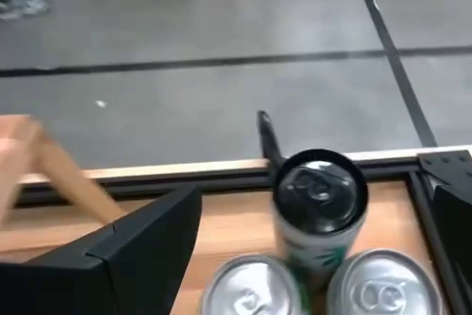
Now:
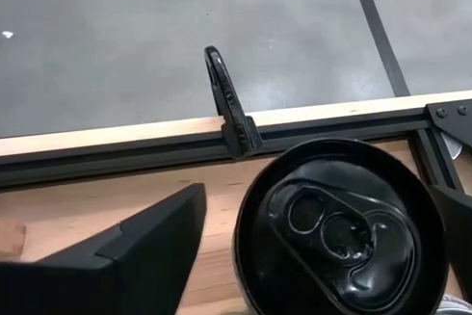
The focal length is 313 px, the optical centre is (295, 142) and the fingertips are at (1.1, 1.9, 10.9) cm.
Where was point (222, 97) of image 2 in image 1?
[267, 144]
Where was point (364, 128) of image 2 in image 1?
[370, 169]
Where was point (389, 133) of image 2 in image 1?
[388, 173]
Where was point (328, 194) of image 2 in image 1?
[315, 172]
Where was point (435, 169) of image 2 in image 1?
[423, 201]
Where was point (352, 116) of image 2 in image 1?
[363, 160]
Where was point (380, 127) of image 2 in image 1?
[382, 169]
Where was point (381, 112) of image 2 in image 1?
[385, 158]
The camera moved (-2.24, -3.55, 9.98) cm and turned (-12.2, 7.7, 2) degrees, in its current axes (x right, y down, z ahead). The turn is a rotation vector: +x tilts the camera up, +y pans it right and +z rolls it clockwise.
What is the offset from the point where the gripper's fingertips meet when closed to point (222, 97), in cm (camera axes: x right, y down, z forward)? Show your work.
Match in image 1: (267, 144)
Lens distortion: small
With the camera's turn undone = (267, 144) rotated by (12.2, -7.7, -2) degrees = (221, 77)
Disparity in y = 77 - 97 = -20 px
Pixels from centre = 77 - 142 = -65 px
Depth = (focal length · move down - pixels from centre · move ahead) / disparity = (313 · (-3.55) - (-65) · 9.98) / (-20) = (-1111.15 - (-648.7)) / (-20) = -462.45 / (-20) = 23.1 cm
Right of the camera = (x - centre x) · depth / focal length = (222 - 295) · 23.1 / 313 = -5.4 cm
Down from the camera = (y - centre y) · depth / focal length = (97 - 142) · 23.1 / 313 = -3.3 cm
Offset = (right, down, depth) - fingertips = (-5.4, -3.3, 23.1) - (1.1, 1.9, 10.9) = (-6.5, -5.2, 12.2) cm
Between the fingers? no
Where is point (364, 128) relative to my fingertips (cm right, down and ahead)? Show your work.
Match in image 1: (370, 169)
Lens distortion: small
With the camera's turn undone = (370, 169) rotated by (12.2, -7.7, -2) degrees = (326, 100)
Disparity in x = 326 - 364 = -38 px
Pixels from centre = 326 - 295 = 31 px
Depth = (focal length · move right - pixels from centre · move ahead) / disparity = (313 · (-2.24) - 31 · 9.98) / (-38) = (-701.12 - 309.38) / (-38) = -1010.5 / (-38) = 26.6 cm
Right of the camera = (x - centre x) · depth / focal length = (364 - 295) · 26.6 / 313 = 5.9 cm
Down from the camera = (y - centre y) · depth / focal length = (128 - 142) · 26.6 / 313 = -1.2 cm
Offset = (right, down, depth) - fingertips = (5.9, -1.2, 26.6) - (1.1, 1.9, 10.9) = (4.8, -3.1, 15.7) cm
Between the fingers? no
